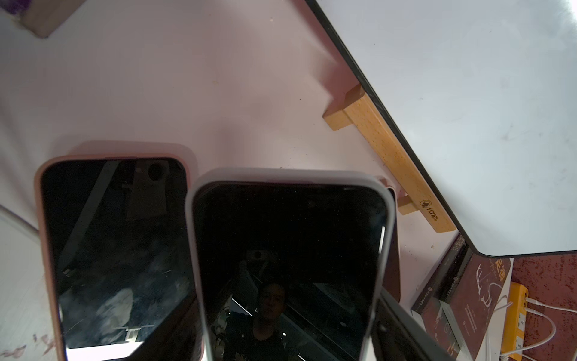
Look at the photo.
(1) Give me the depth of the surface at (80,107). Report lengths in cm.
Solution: Depth: 12.5 cm.
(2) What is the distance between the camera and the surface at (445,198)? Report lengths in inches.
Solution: The camera is 9.1 in from the surface at (445,198).
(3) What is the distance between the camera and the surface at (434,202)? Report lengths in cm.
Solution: Looks like 21.2 cm.
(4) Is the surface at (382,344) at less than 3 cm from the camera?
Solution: Nope.
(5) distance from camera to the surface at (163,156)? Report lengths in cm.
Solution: Looks like 13.6 cm.
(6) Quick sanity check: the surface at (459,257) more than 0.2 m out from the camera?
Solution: Yep.
